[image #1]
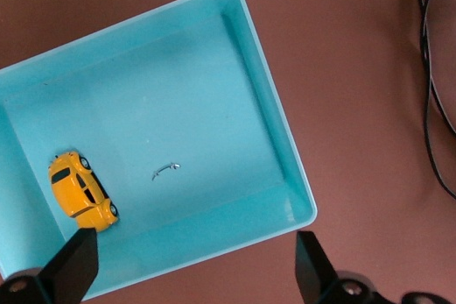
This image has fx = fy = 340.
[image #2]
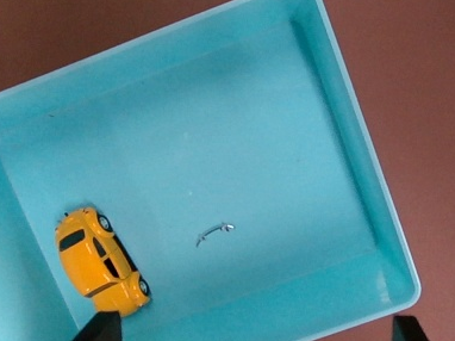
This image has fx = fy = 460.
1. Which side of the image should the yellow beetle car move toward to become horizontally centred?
right
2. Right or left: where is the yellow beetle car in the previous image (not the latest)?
left
